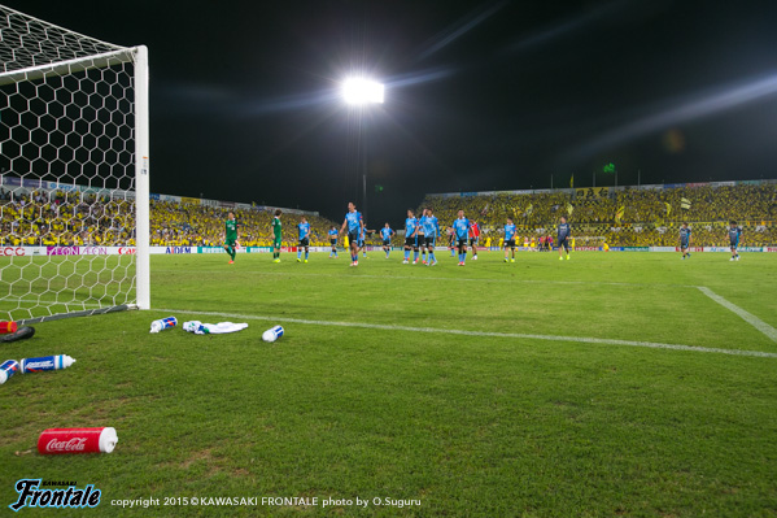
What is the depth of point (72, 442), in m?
1.823
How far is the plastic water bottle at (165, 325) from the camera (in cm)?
426.6
